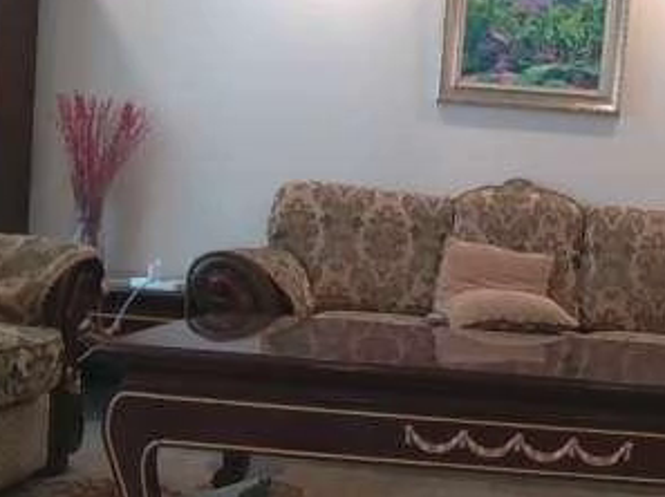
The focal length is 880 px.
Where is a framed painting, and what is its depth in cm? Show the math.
Location: (538, 32)
Edge pixels: (445, 25), (626, 40)
Size in the image = √((626 - 445)² + (40 - 25)²) = 182 px
Real size ≈ 78.9 cm
Depth = focal length × real size / size in the image = 880 × 78.9 / 182 = 381.5 cm
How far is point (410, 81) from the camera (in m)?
3.864
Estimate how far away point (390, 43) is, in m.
3.860
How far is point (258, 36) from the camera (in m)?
3.878
